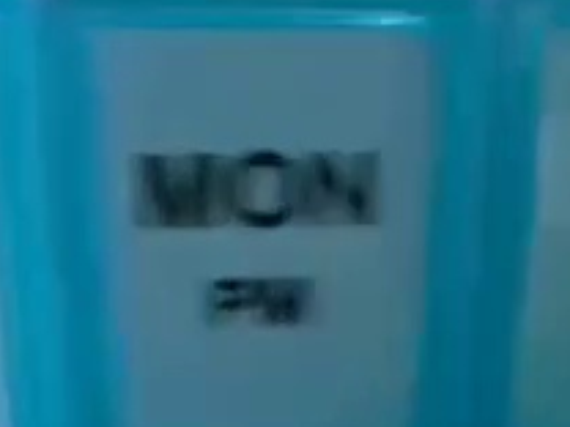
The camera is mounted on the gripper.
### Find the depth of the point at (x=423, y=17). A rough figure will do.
0.06 m

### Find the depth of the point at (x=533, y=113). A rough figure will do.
0.07 m

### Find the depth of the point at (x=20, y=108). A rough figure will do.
0.06 m

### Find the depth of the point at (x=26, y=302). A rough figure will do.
0.07 m

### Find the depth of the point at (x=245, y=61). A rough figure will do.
0.06 m

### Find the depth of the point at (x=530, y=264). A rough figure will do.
0.07 m

